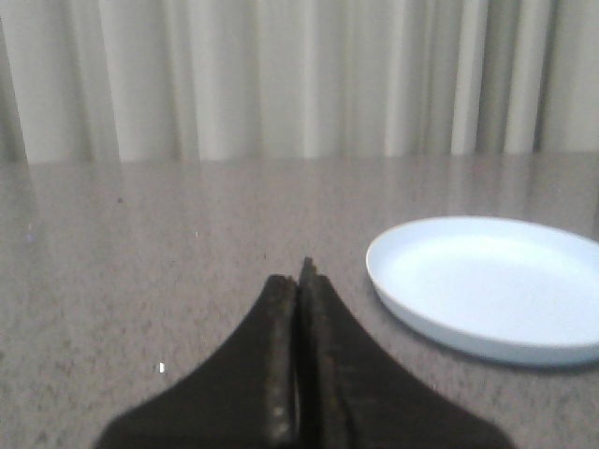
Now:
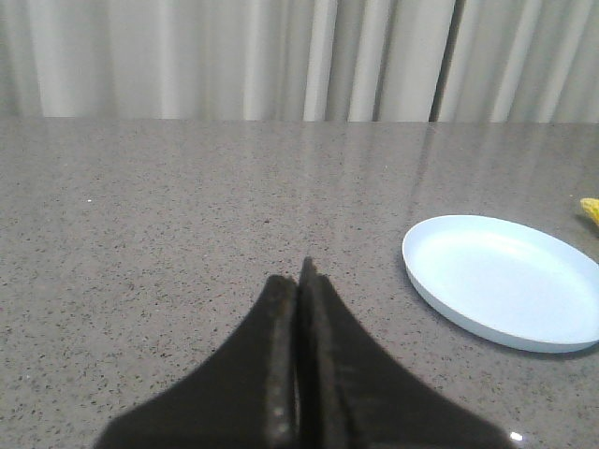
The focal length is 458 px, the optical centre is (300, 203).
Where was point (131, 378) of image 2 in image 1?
hidden
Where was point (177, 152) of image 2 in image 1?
[317, 184]
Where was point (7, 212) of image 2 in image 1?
[162, 227]
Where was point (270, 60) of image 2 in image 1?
[413, 96]
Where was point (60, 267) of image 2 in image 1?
[203, 269]
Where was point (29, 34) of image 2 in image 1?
[192, 87]
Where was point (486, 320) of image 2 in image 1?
out of view
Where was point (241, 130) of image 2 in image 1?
[383, 166]
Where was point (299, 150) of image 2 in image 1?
[447, 179]
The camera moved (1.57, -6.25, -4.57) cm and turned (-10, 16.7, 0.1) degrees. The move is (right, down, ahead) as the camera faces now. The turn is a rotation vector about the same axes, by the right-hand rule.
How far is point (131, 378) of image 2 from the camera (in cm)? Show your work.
In image 1: hidden, so can't triangulate
Depth by eye ~ 29.5 cm
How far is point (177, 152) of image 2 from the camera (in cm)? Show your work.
In image 1: (317, 184)
Lens distortion: small
Without the rotation = (317, 184) rotated by (10, -16.7, -0.1) degrees = (179, 100)
Parallax in y = 100 - 152 = -52 px
Pixels from centre = 100 - 203 = -103 px
Depth = (focal length * move down - pixels from centre * move ahead) / parallax = (458 * (-6.25) - (-103) * (-4.57)) / (-52) = (-2862.5 - 470.71) / (-52) = -3333.21 / (-52) = 64.1 cm
